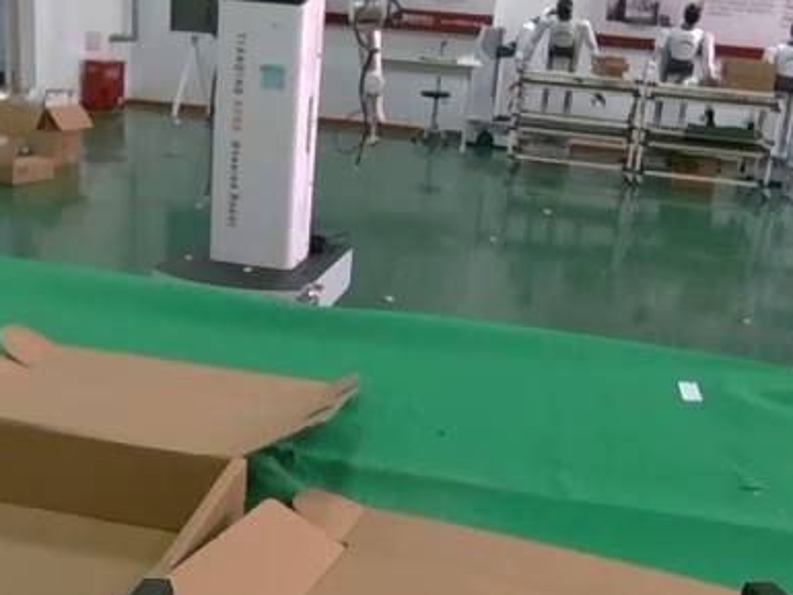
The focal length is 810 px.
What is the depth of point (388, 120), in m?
6.790
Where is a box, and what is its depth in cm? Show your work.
Location: (742, 75)
Edge pixels: (721, 71), (776, 79)
Apparent size = sqrt((776 - 721)^2 + (79 - 71)^2) = 56 px
Real size: about 37.9 cm
Distance from the camera = focal length * real size / apparent size = 810 * 37.9 / 56 = 548.2 cm
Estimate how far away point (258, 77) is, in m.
2.489
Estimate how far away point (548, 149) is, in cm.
628.0
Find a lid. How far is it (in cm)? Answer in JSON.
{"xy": [155, 404], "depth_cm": 57.5}
